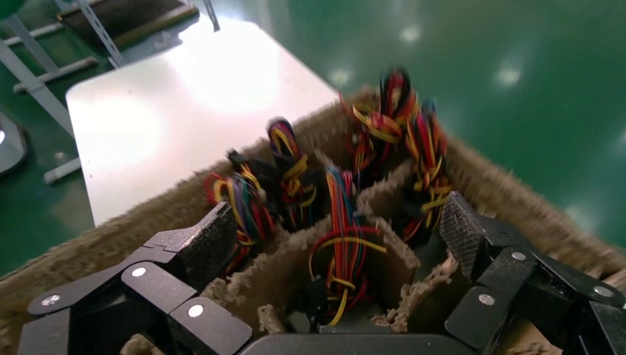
<question>Need to know the nearer one: the point at (91,295) or the point at (277,133).
A) the point at (91,295)
B) the point at (277,133)</question>
<answer>A</answer>
<question>For this photo, is the point at (413,64) or the point at (608,203) closer to the camera?
A) the point at (413,64)
B) the point at (608,203)</question>
<answer>B</answer>
<question>The point at (194,181) or the point at (78,75), farther from camera?
A) the point at (78,75)
B) the point at (194,181)</question>
<answer>A</answer>
<question>Tell me how far into the scene the point at (146,205) sits, measured from the camera.
A) 56.0 cm
B) 39.0 cm
C) 80.4 cm
D) 27.2 cm</question>
<answer>D</answer>
